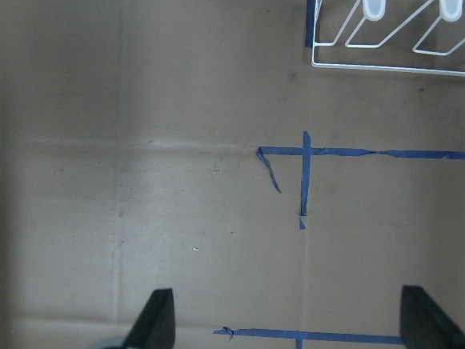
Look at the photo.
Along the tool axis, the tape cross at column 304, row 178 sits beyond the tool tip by 328 mm.
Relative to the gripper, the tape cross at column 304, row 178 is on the right.
